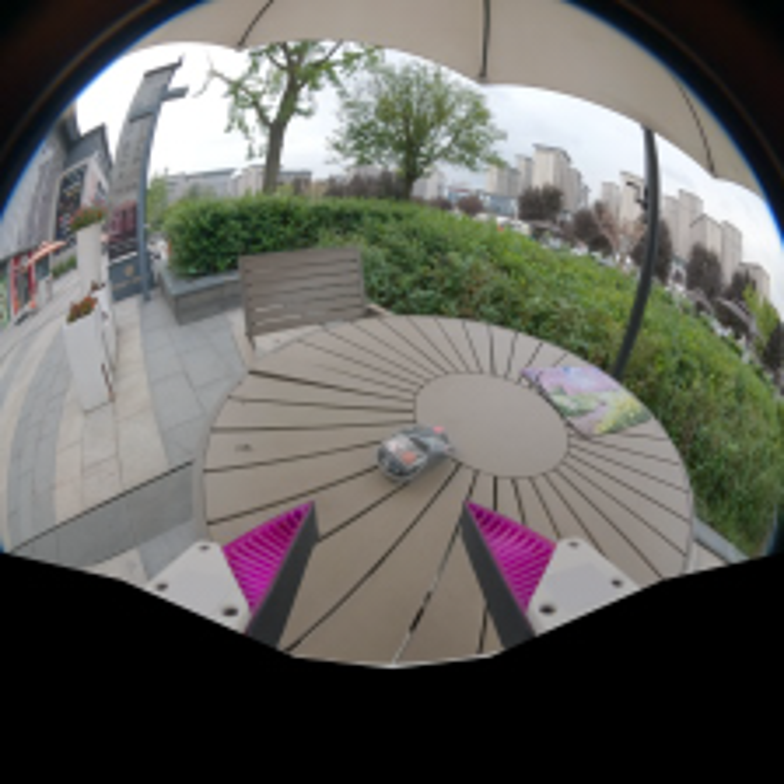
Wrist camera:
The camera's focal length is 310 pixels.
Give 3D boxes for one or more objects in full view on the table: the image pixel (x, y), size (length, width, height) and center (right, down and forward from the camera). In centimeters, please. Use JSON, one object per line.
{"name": "clear plastic package", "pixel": [407, 453], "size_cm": [9.0, 5.3, 2.4], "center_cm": [2.7, 7.2, 35.3]}

